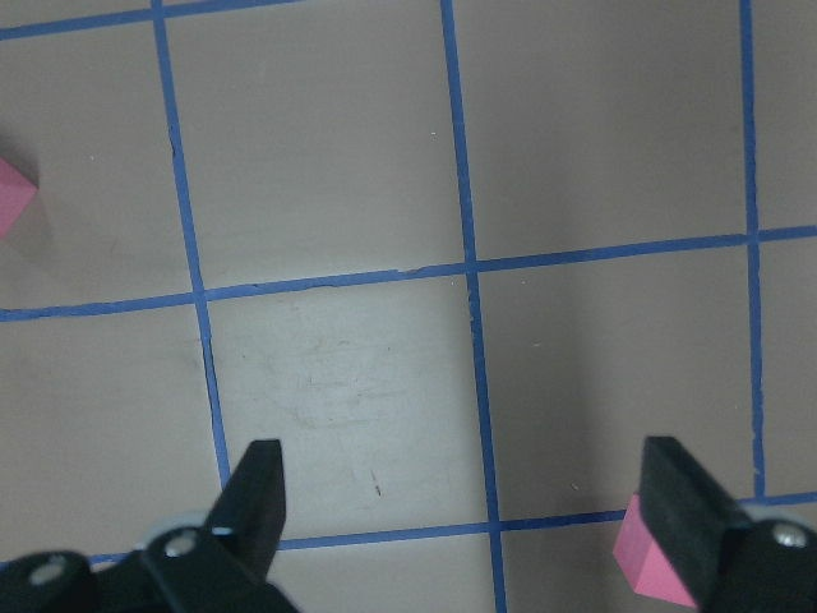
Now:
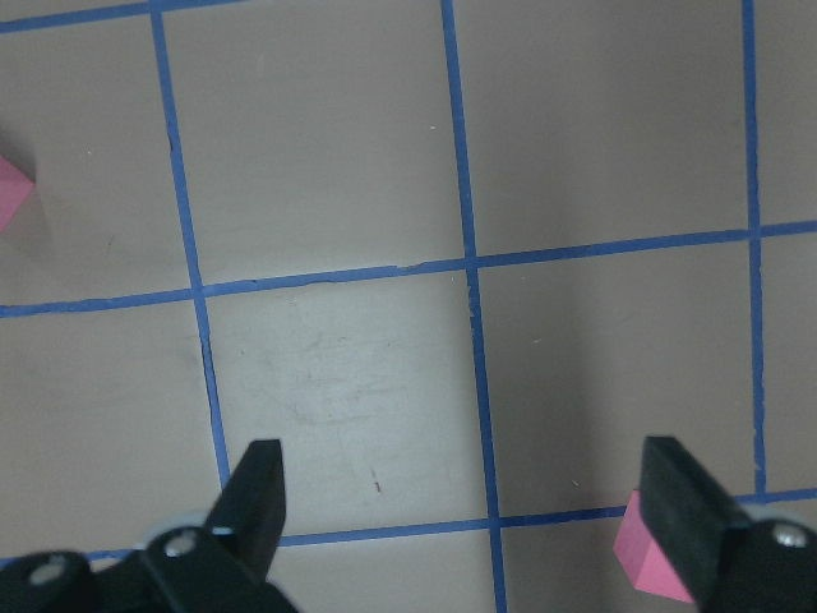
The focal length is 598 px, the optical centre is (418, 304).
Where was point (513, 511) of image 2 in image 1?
[513, 515]
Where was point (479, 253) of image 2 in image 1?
[479, 257]
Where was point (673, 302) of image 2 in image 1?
[672, 306]
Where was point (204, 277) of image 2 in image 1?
[206, 281]
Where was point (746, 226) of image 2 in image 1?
[744, 231]
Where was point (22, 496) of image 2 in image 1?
[23, 499]
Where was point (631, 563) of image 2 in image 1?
[631, 566]
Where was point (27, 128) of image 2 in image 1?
[30, 133]
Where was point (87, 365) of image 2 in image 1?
[89, 369]
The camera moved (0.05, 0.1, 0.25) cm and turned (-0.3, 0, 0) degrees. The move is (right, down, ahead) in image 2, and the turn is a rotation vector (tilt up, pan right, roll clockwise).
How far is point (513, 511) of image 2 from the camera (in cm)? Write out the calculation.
Same point in image 1: (513, 515)
Lens distortion: small
Corrected for the turn = (513, 515) rotated by (0.3, 0, 0) degrees = (513, 511)
Shift in x = 513 - 513 = 0 px, too small to triangulate
Estimated depth ~ 54.4 cm
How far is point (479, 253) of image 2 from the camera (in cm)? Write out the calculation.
Same point in image 1: (479, 257)
Lens distortion: small
Corrected for the turn = (479, 257) rotated by (0.3, 0, 0) degrees = (479, 254)
Shift in y = 254 - 253 = 1 px, too small to triangulate
Estimated depth ~ 51.3 cm
